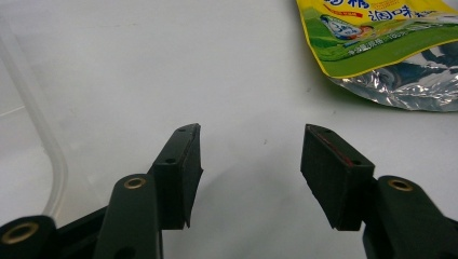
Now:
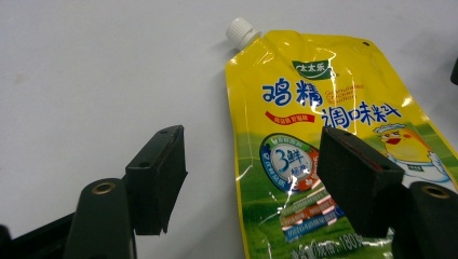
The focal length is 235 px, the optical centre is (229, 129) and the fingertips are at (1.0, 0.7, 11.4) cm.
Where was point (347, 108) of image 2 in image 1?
[390, 9]
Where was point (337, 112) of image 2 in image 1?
[382, 13]
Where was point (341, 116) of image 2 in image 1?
[385, 15]
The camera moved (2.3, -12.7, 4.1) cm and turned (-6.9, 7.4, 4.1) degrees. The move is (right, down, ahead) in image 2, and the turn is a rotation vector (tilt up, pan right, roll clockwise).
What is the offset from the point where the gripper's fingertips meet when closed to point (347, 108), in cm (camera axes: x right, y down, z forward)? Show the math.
Same point in image 1: (390, 9)
Lens distortion: small
Without the rotation = (390, 9) rotated by (6.9, -7.4, -4.1) degrees = (349, -29)
Parallax in y = -29 - 108 = -137 px
Pixels from centre = -29 - 129 = -158 px
Depth = (focal length * move down - pixels from centre * move ahead) / parallax = (235 * (-12.7) - (-158) * 4.1) / (-137) = (-2984.5 - (-647.8)) / (-137) = -2336.7 / (-137) = 17.1 cm
Right of the camera = (x - centre x) * depth / focal length = (347 - 229) * 17.1 / 235 = 8.6 cm
Down from the camera = (y - centre y) * depth / focal length = (108 - 129) * 17.1 / 235 = -1.5 cm
From the fingertips = (right, down, depth) - fingertips = (8.6, -1.5, 17.1) - (1.0, 0.7, 11.4) = (7.6, -2.2, 5.7) cm
Would the fingertips close on that exact spot? no
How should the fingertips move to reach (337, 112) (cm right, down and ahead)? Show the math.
Same point in image 1: (382, 13)
Lens distortion: small
Without the rotation = (382, 13) rotated by (6.9, -7.4, -4.1) degrees = (341, -24)
Parallax in y = -24 - 112 = -136 px
Pixels from centre = -24 - 129 = -153 px
Depth = (focal length * move down - pixels from centre * move ahead) / parallax = (235 * (-12.7) - (-153) * 4.1) / (-136) = (-2984.5 - (-627.3)) / (-136) = -2357.2 / (-136) = 17.3 cm
Right of the camera = (x - centre x) * depth / focal length = (337 - 229) * 17.3 / 235 = 8.0 cm
Down from the camera = (y - centre y) * depth / focal length = (112 - 129) * 17.3 / 235 = -1.3 cm
From the fingertips = (right, down, depth) - fingertips = (8.0, -1.3, 17.3) - (1.0, 0.7, 11.4) = (7.0, -2.0, 5.9) cm
Would the fingertips close on that exact spot? no
